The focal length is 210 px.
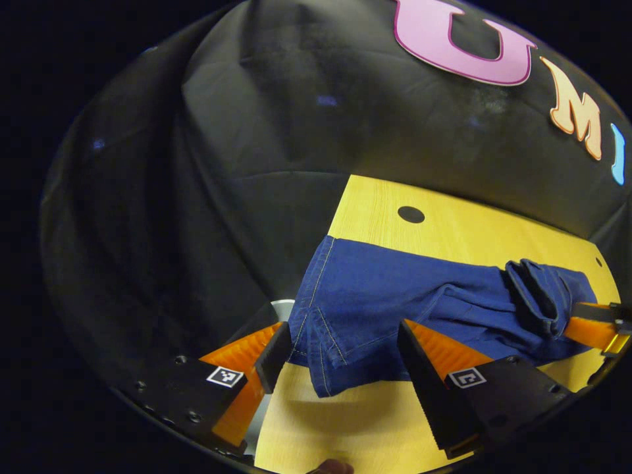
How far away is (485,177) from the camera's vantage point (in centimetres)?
33.3

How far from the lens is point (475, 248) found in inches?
11.16

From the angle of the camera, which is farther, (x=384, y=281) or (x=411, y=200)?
(x=411, y=200)

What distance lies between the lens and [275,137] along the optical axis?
1.355 ft

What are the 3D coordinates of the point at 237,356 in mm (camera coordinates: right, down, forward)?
(-45, 72, 91)

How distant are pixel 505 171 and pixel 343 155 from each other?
0.369 metres

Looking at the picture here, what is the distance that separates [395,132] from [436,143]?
3.44 inches

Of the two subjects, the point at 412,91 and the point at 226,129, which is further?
the point at 226,129

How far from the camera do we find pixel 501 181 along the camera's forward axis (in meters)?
0.319

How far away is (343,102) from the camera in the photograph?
12.72 inches

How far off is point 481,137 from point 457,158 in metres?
0.079

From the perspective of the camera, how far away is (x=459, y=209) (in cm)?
36.3

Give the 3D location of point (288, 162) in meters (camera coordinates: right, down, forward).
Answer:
(-0.067, -0.194, 0.456)

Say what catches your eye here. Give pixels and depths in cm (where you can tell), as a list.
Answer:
- yellow wooden table [453, 230]: 31.3 cm
- jeans [400, 306]

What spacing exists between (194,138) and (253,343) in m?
0.504

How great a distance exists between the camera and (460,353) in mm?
76

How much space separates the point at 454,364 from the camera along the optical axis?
68mm

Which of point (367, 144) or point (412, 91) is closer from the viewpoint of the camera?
point (412, 91)
